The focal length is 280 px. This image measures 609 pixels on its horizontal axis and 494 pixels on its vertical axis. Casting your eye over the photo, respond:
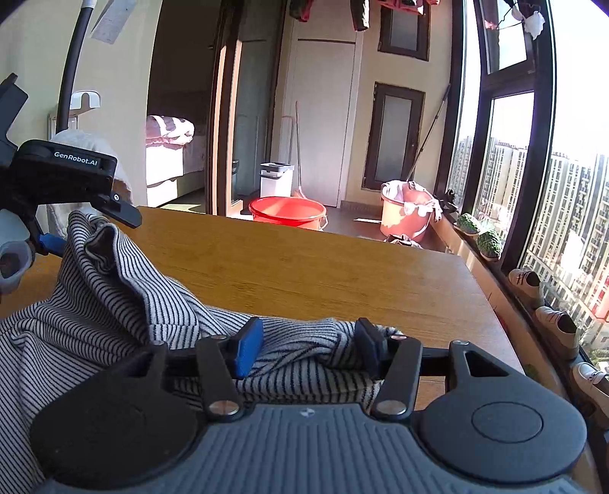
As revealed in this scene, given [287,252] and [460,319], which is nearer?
[460,319]

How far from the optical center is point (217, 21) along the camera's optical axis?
1.17 metres

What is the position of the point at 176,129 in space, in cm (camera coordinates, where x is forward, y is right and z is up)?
(172.3, -92.8, 91.6)

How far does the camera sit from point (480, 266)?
1189 mm

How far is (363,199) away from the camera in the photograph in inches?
97.07

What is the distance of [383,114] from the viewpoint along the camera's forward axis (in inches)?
84.25

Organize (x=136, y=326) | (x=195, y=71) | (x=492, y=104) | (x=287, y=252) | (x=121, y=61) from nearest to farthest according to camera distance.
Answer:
(x=136, y=326), (x=287, y=252), (x=121, y=61), (x=492, y=104), (x=195, y=71)

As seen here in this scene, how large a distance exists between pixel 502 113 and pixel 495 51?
1.414 feet

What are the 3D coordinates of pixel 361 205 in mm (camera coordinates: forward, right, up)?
(2454, 476, 469)

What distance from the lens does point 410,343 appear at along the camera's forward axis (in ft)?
0.29

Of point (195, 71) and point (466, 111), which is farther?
point (466, 111)

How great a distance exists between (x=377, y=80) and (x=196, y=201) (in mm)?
1835

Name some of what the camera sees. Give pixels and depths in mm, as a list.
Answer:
- honey-coloured wooden table (304, 266): 328 mm

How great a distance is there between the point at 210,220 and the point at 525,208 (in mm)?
1201

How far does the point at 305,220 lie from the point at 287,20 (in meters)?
2.09

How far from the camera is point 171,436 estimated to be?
1.71 inches

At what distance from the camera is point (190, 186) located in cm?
227.6

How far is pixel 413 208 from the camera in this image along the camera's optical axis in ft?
5.68
